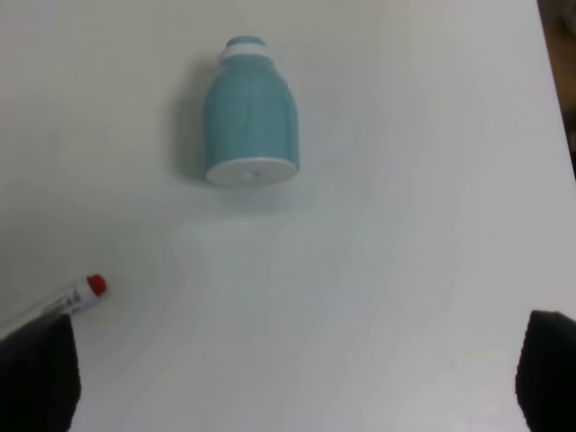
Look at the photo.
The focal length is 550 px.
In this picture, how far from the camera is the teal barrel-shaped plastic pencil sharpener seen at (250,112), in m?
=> 0.317 m
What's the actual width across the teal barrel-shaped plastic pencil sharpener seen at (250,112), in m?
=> 0.057 m
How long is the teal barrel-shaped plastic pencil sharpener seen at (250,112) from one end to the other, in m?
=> 0.094 m
